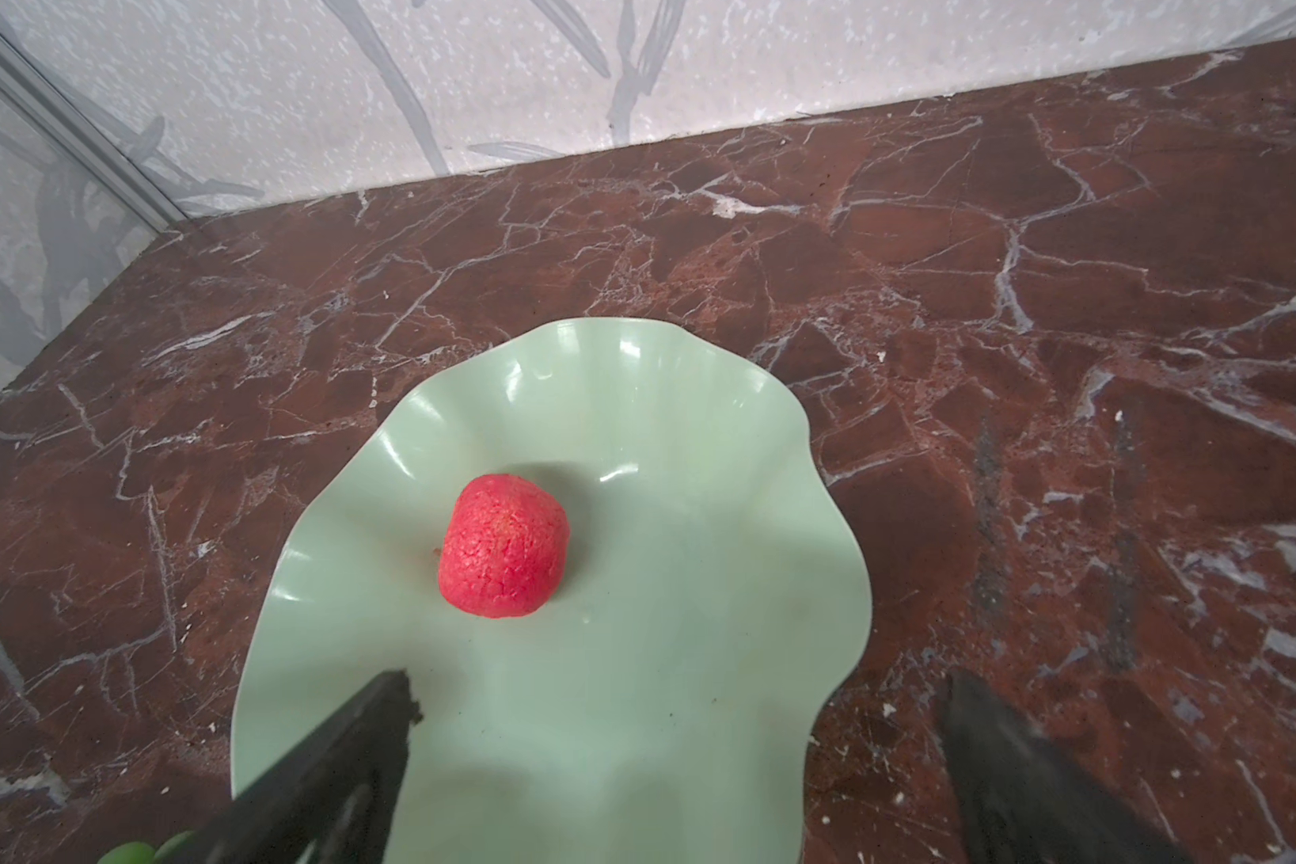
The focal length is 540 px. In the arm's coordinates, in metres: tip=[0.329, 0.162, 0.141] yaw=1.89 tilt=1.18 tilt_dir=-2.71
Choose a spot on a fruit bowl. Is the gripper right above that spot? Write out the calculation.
Fruit bowl: pixel (708, 489)
Spot straight below the gripper: (738, 769)
Offset right in the picture ≈ -0.007 m
Offset up in the picture ≈ 0.100 m
Picture right, in the arm's axes = (cos(yaw), sin(yaw)) = (cos(1.89), sin(1.89)) = (-0.314, 0.949)
Picture up, in the arm's axes = (-sin(yaw), cos(yaw)) = (-0.949, -0.314)
Move = offset right × picture right + offset up × picture up = -0.007 × (-0.314, 0.949) + 0.100 × (-0.949, -0.314) = (-0.093, -0.038) m
New position = tip + move = (0.329, 0.162) + (-0.093, -0.038) = (0.236, 0.124) m
Distance to move = √((-0.093)² + (-0.038)²) = 0.100 m
Lined up (within 0.02 m)? 0.100 ≥ 0.02, so no
